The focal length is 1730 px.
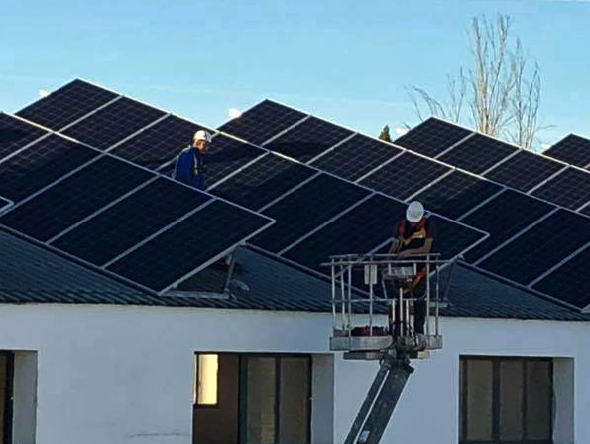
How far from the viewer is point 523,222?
27844 mm

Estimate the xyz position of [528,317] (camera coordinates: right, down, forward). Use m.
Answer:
(3.33, 1.36, 24.83)

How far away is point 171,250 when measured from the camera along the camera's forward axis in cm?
2174

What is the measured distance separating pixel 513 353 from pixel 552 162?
357 inches

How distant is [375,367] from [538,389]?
11.7 feet

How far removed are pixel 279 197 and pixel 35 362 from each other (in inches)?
282

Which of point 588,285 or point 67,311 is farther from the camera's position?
point 588,285

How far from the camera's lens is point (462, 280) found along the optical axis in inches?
1052

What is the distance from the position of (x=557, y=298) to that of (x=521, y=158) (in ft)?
26.8

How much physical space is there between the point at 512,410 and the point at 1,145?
27.5 feet

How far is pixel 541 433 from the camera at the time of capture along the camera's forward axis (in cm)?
2581

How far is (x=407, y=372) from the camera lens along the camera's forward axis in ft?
69.2

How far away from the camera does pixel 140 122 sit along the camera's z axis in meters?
29.1

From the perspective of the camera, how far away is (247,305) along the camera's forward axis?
22.0 meters

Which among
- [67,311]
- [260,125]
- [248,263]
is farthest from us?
[260,125]

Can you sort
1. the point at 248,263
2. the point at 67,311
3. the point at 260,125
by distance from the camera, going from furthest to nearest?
the point at 260,125, the point at 248,263, the point at 67,311

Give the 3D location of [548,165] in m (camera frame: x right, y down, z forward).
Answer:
(4.85, -1.08, 33.11)

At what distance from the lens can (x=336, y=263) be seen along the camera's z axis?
21522 millimetres

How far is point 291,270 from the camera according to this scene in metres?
25.1

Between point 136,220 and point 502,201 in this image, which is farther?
point 502,201

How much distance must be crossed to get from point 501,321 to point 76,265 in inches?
249

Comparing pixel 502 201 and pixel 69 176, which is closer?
pixel 69 176

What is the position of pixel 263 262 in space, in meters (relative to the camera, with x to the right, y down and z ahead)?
(-0.46, 0.59, 25.25)
